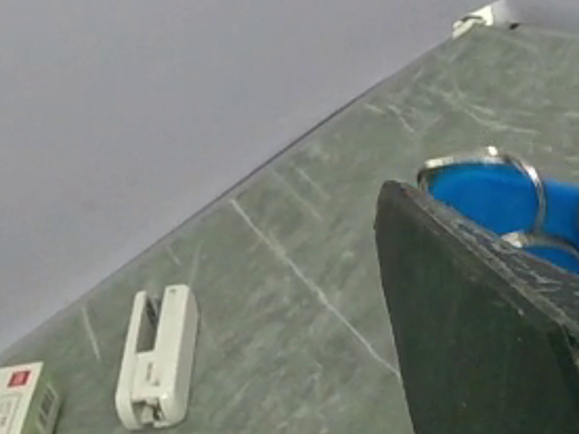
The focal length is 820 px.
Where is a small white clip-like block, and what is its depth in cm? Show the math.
Location: (152, 380)
Opposite edges: (125, 353), (191, 361)
Span in the image = √((191 - 125)² + (361 - 353)²) = 66 px
Physical span ≈ 4.1 cm
Distance = focal length × physical span / span in the image = 820 × 4.1 / 66 = 50.9 cm
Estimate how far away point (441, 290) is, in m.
0.11
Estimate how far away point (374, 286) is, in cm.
53.4
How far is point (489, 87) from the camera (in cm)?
70.1
